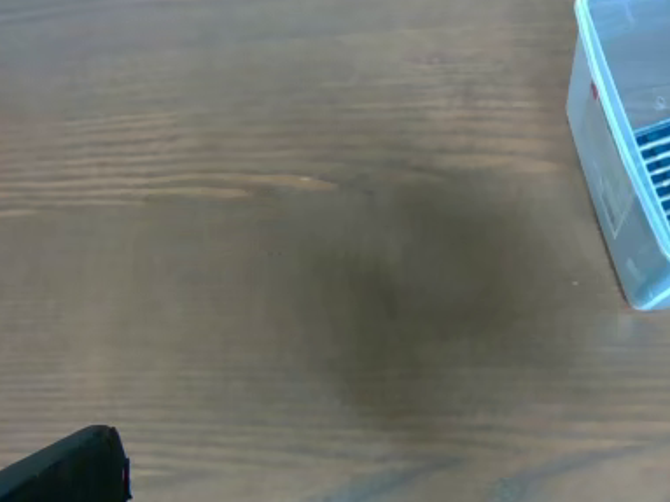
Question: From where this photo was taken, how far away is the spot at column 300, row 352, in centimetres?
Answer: That's 35.1cm.

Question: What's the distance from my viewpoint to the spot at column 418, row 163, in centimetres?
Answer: Approximately 39.3cm.

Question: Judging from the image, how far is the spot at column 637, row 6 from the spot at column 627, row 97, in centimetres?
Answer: Looks like 8.1cm.

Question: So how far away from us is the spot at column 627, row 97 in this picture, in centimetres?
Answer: I'd say 38.3cm.

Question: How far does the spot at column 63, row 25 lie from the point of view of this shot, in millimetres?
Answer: I'd estimate 505mm.

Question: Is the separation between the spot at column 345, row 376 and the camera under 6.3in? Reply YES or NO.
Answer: NO

